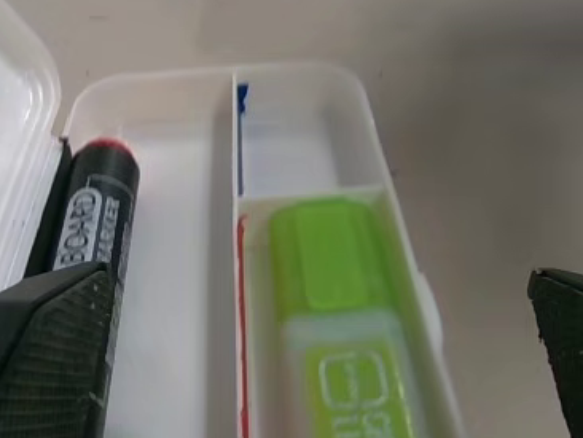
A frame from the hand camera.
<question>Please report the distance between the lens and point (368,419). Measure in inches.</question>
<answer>Around 4.3 inches.</answer>
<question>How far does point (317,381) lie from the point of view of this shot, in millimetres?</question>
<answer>115 millimetres or so.</answer>
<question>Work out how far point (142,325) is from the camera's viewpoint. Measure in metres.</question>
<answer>Somewhere near 0.144 metres.</answer>
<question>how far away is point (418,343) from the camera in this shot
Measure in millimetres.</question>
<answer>I'd say 122 millimetres.</answer>
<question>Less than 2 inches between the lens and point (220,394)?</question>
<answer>No.</answer>
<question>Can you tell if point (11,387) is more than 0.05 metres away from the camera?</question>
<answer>Yes.</answer>
